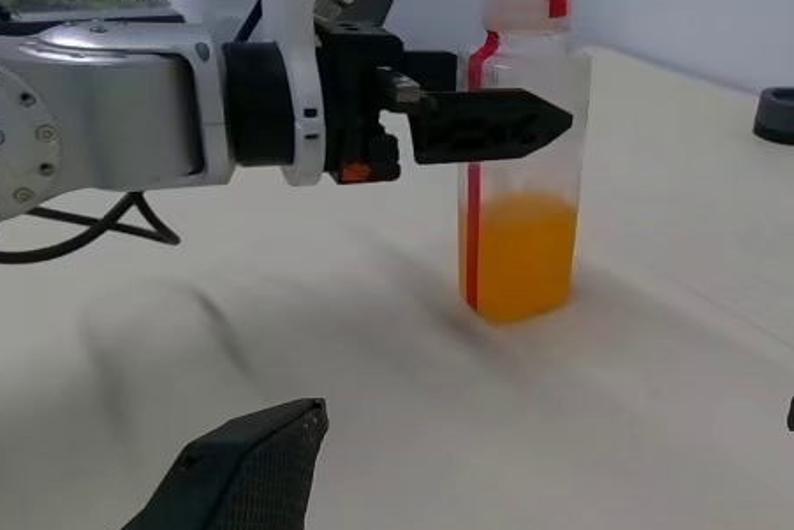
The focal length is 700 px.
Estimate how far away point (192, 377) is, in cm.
32.7
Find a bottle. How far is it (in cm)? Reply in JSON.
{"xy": [520, 205], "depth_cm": 34.4}
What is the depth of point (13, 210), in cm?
24.9
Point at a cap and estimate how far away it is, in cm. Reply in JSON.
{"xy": [516, 2], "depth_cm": 29.7}
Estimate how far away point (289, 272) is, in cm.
41.1
